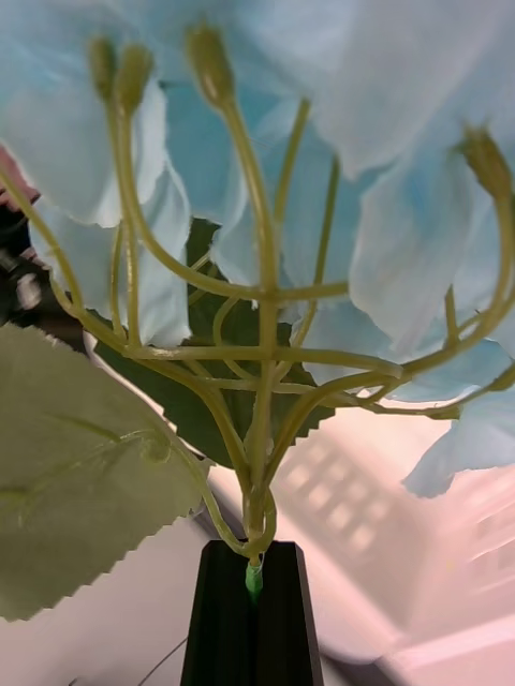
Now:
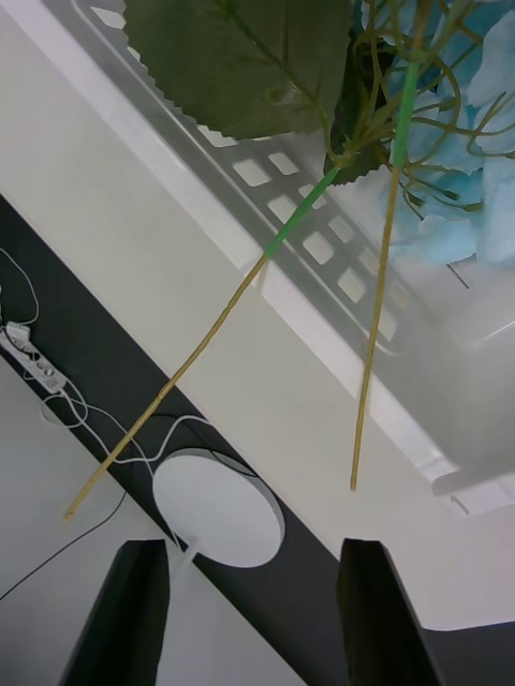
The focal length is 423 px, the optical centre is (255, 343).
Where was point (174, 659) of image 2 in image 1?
out of view
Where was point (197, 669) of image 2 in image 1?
out of view
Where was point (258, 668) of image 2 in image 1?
out of view
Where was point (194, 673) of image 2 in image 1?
out of view
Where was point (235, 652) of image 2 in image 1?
out of view
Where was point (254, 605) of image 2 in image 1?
out of view
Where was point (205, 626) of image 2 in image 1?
out of view
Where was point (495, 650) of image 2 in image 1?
out of view
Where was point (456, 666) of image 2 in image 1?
out of view
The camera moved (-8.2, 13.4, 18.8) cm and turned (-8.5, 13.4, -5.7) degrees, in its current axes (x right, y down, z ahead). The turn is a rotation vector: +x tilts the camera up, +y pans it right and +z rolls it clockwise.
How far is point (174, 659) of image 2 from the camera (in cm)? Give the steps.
Match in image 1: out of view, so can't triangulate
Estimated depth ~ 153.3 cm
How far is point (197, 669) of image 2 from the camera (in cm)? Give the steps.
Match in image 1: out of view, so can't triangulate
Estimated depth ~ 157.3 cm
